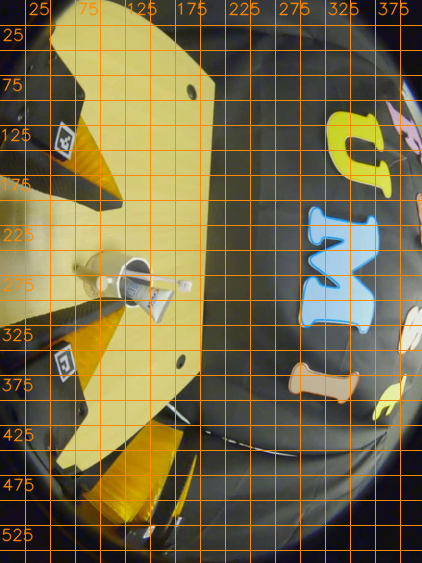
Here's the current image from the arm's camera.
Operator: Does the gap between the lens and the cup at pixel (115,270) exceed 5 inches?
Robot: yes
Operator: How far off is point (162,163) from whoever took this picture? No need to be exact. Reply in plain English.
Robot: The scene depth at point (162,163) is 17 inches.
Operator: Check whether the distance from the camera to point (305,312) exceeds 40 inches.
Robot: no
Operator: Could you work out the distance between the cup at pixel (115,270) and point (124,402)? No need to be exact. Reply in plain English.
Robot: The distance of the cup at pixel (115,270) from point (124,402) is about 17 inches.
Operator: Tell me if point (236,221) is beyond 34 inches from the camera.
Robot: no
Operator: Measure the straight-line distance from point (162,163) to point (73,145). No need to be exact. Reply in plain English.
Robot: Taking depth into account, point (162,163) and point (73,145) are 17 inches apart.
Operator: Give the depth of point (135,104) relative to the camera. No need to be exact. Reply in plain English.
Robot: The distance from the camera to point (135,104) is 12 inches.
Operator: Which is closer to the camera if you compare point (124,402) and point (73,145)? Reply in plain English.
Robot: Comparing point (124,402) and point (73,145), the smaller distance from the camera belongs to point (73,145).
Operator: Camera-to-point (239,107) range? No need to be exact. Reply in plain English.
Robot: Point (239,107) has a depth from the camera of 22 inches.
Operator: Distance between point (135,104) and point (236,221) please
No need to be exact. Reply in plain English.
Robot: In the real scene, point (135,104) and point (236,221) are separated by 20 inches, point to point.
